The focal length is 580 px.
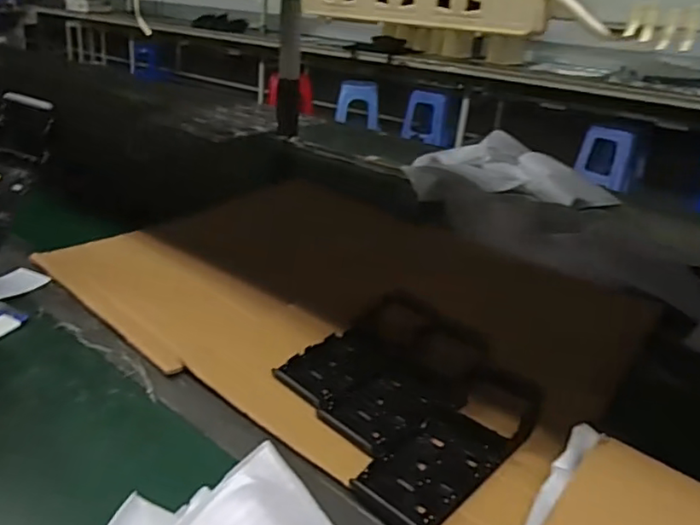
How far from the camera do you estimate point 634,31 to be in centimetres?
32.3

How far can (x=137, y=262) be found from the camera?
2.711ft

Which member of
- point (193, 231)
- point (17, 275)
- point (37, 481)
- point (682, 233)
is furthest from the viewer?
point (682, 233)

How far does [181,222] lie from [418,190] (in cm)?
52.1

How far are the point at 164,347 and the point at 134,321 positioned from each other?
7.3 cm

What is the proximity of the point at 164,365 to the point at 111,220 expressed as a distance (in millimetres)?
660

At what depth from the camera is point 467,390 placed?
0.65 metres

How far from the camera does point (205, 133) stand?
157.2 cm

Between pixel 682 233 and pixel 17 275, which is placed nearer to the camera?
pixel 17 275

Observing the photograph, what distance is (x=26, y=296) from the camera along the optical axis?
2.486ft

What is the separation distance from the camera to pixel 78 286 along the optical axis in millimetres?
778

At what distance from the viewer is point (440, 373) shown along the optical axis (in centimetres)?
67.3

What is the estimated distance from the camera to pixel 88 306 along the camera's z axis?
0.74 meters

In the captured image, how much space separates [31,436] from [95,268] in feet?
1.07

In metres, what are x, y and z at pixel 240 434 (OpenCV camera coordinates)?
(-0.108, 0.168, 0.574)

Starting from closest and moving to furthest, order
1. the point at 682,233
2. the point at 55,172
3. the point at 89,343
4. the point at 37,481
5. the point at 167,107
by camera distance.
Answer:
the point at 37,481
the point at 89,343
the point at 55,172
the point at 682,233
the point at 167,107

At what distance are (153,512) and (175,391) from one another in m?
0.20

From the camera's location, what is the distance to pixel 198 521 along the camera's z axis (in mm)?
412

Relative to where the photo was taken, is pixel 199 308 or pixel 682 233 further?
pixel 682 233

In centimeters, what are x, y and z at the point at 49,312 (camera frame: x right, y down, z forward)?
(-39.0, 6.4, 72.7)

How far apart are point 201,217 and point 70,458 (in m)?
0.50

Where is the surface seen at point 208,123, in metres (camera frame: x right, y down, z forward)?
(-0.409, -0.401, 1.620)

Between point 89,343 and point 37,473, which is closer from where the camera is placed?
point 37,473
